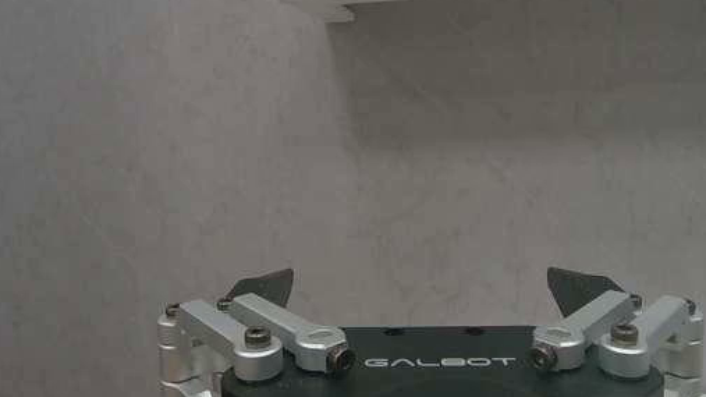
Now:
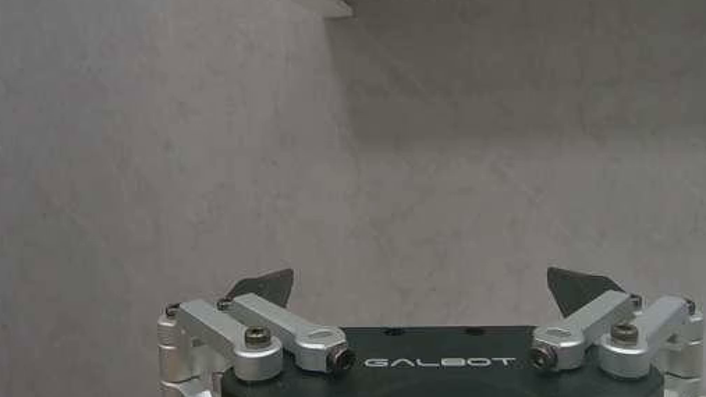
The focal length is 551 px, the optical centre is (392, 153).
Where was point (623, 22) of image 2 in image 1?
[618, 28]
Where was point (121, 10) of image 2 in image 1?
[129, 15]
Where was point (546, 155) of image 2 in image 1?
[544, 157]
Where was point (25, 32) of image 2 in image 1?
[36, 37]
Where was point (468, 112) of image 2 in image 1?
[467, 115]
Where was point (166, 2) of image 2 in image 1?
[173, 7]
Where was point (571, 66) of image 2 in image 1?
[568, 70]
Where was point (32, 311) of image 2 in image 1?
[41, 309]
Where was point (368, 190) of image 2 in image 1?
[369, 191]
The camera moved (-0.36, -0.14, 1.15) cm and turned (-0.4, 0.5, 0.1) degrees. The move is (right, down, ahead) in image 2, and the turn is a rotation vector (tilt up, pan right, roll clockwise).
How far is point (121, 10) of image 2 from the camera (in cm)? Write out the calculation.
Match in image 1: (129, 15)
Lens distortion: small
Without the rotation = (129, 15) rotated by (0.4, -0.5, -0.1) degrees = (122, 11)
Disparity in x = 122 - 121 = 1 px, too small to triangulate
Depth by eye ≈ 56.6 cm
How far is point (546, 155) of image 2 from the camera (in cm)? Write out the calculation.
Match in image 1: (544, 157)
Lens distortion: small
Without the rotation = (544, 157) rotated by (0.4, -0.5, -0.1) degrees = (539, 153)
Disparity in x = 539 - 546 = -7 px, too small to triangulate
Depth by eye ≈ 50.5 cm
